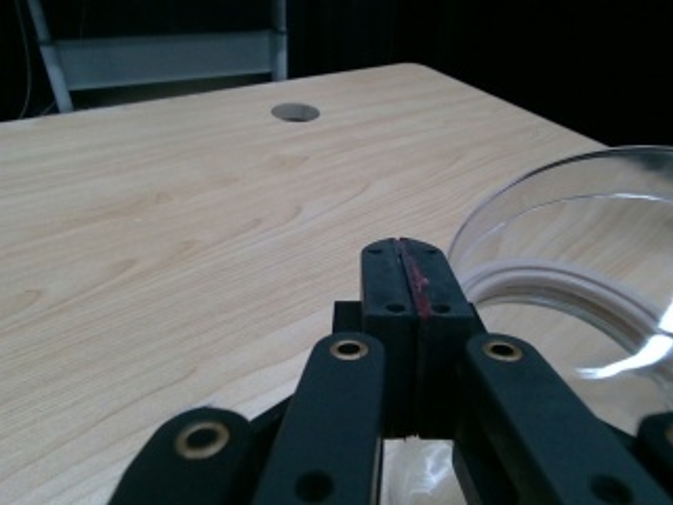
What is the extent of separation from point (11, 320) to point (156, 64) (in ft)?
4.884

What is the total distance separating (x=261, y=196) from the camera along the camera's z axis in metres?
0.343

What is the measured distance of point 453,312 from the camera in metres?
0.080

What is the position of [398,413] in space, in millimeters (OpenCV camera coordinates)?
(11, 29, 81)

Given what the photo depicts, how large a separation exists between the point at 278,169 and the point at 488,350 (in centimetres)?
32.3

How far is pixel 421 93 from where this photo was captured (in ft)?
1.771

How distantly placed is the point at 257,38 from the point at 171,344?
5.264 ft

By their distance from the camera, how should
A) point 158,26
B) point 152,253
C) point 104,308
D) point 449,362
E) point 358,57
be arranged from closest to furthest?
1. point 449,362
2. point 104,308
3. point 152,253
4. point 158,26
5. point 358,57

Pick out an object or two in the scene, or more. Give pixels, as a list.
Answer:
- lid (642, 243)

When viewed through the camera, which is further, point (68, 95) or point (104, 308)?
point (68, 95)

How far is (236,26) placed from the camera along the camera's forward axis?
1589mm

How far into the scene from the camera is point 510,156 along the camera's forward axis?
16.85 inches

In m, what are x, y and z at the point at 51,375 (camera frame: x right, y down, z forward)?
(-0.131, 0.057, 0.214)

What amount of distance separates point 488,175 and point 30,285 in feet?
1.127

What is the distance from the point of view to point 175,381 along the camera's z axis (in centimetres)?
21.6

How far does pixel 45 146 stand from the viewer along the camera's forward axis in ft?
1.236

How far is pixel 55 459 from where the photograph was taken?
185 mm

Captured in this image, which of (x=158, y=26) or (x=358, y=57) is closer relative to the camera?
(x=158, y=26)
